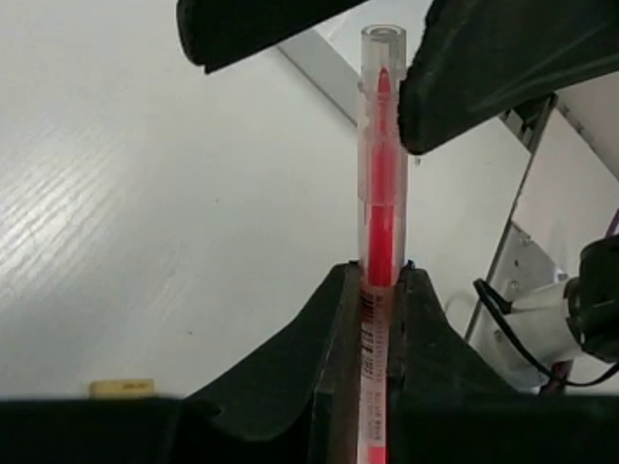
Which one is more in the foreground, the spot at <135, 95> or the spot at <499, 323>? the spot at <135, 95>
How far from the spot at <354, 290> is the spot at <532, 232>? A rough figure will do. 59 centimetres
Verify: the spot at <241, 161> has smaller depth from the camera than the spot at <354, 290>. no
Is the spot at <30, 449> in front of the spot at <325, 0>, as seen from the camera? yes
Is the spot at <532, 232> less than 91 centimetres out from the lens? yes
